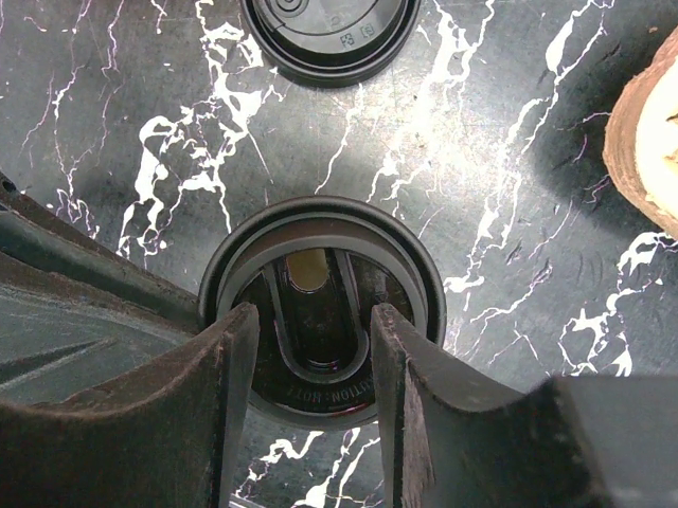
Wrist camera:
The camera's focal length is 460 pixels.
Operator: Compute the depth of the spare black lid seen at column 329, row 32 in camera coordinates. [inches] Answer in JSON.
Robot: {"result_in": 8.4}
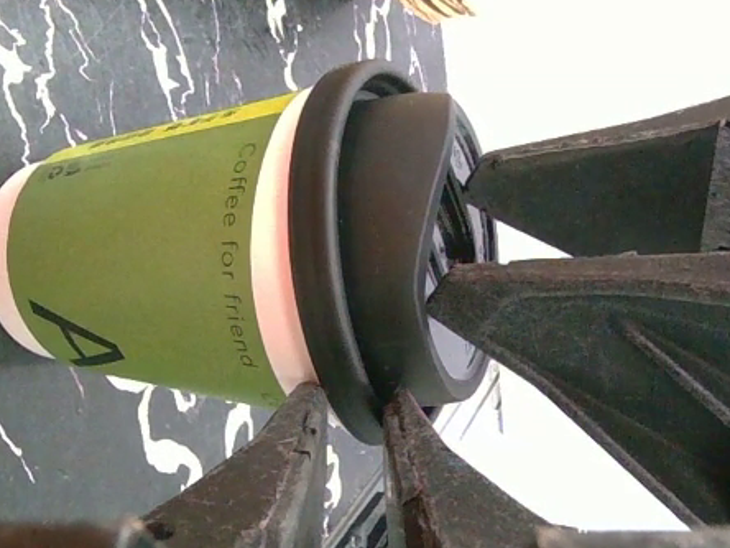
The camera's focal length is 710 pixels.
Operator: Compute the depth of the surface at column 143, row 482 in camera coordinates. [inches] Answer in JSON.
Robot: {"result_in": 9.6}
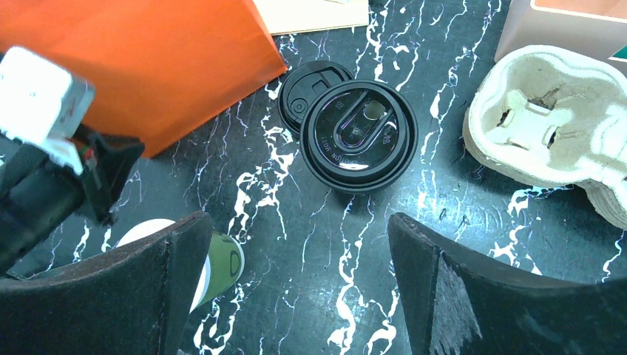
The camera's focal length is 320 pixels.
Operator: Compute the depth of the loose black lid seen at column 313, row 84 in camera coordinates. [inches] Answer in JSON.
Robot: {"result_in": 13.1}
